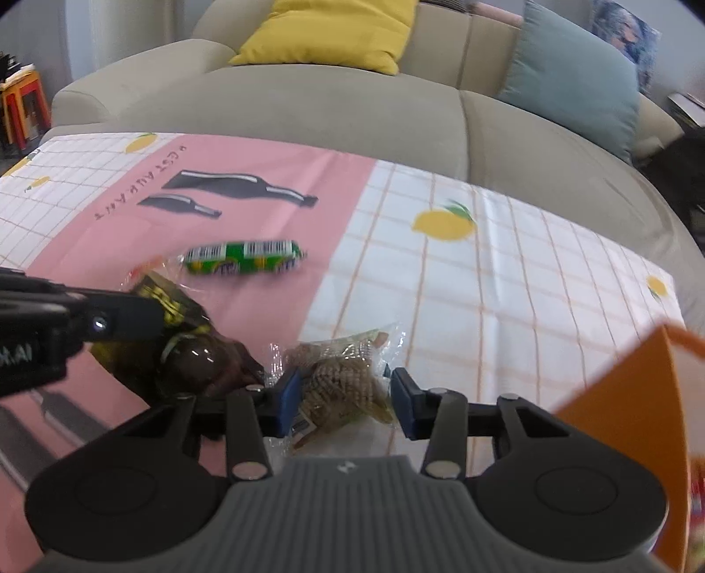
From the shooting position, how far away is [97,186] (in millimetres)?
302

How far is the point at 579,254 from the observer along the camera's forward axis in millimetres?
308

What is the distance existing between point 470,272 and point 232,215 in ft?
0.694

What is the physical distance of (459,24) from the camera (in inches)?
27.84

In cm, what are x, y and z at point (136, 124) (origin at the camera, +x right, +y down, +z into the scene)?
(-37.7, -30.7, 43.9)

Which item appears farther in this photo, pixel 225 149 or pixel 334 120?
pixel 334 120

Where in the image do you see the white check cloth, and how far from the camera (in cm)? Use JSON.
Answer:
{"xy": [506, 282], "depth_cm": 26.0}

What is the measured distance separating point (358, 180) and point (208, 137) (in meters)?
0.234

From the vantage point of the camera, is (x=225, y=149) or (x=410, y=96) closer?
(x=225, y=149)

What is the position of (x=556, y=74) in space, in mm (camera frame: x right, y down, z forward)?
(572, -613, 611)

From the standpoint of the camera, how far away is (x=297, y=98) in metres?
0.494

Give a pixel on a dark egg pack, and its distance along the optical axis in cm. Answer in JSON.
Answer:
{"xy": [193, 357], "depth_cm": 10.9}

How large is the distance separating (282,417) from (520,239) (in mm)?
307

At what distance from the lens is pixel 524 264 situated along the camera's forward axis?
0.917 feet

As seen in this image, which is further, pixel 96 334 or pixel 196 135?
pixel 196 135

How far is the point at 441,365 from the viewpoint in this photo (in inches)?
7.95

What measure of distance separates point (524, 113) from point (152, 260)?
84.7cm

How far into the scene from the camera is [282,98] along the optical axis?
0.489m

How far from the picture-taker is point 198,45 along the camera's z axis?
2.491 ft
